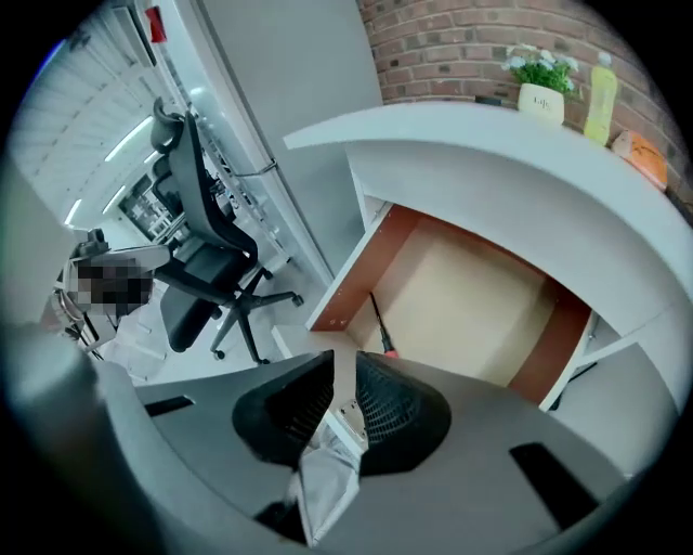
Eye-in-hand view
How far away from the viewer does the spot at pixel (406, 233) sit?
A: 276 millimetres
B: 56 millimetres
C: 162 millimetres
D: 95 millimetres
A
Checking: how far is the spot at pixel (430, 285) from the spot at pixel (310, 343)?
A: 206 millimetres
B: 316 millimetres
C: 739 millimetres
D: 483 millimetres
A
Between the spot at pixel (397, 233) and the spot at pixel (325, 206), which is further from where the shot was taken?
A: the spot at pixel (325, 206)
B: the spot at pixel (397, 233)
A
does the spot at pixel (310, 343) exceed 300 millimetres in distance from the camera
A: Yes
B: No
B
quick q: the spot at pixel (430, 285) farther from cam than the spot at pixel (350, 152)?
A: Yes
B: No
A
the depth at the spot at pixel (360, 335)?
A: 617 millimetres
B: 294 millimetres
B
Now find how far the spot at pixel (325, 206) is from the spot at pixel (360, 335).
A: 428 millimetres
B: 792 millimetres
A
